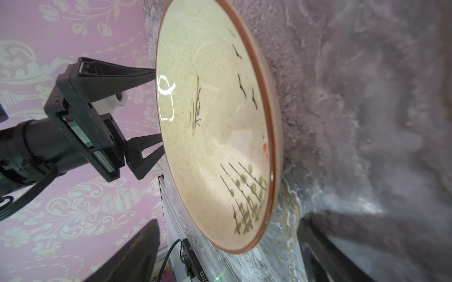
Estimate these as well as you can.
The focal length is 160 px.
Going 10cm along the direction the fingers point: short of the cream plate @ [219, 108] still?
No

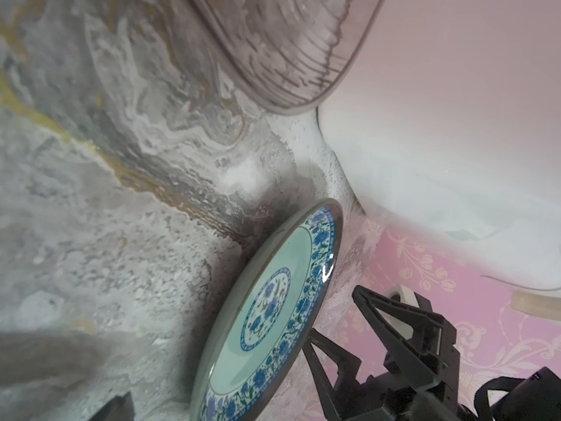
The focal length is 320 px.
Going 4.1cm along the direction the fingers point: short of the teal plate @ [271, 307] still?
Yes

